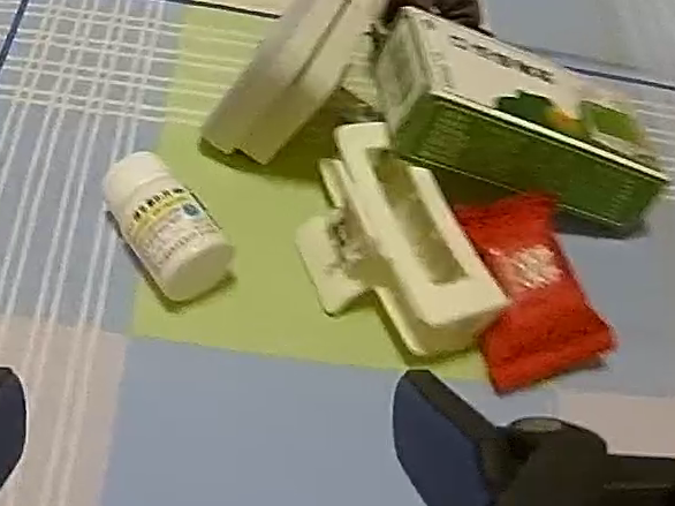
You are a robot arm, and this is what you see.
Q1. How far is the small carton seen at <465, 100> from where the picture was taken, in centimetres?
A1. I'd estimate 28 cm.

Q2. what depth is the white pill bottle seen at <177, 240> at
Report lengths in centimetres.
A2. I'd estimate 27 cm.

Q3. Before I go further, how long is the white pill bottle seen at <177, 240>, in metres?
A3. My estimate is 0.05 m.

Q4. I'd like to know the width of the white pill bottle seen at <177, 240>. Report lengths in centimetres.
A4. That'd be about 3 cm.

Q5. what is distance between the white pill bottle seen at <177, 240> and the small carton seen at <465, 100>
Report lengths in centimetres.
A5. About 11 cm apart.

